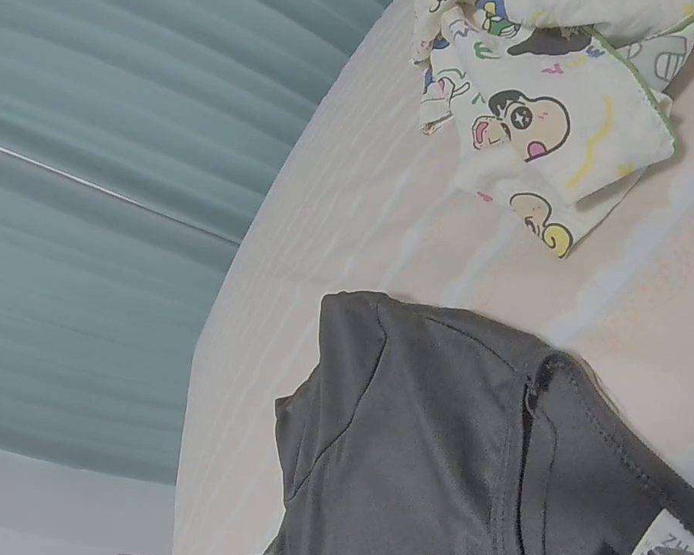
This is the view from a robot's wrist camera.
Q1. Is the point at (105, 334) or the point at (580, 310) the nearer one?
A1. The point at (580, 310).

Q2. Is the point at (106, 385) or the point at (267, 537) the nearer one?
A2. The point at (267, 537).

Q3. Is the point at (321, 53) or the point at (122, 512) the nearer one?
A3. The point at (321, 53).

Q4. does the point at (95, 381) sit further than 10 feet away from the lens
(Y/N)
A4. N.

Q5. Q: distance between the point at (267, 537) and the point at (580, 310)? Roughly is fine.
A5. About 1 foot.

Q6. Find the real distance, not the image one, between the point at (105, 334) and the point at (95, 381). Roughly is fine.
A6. About 1 foot.

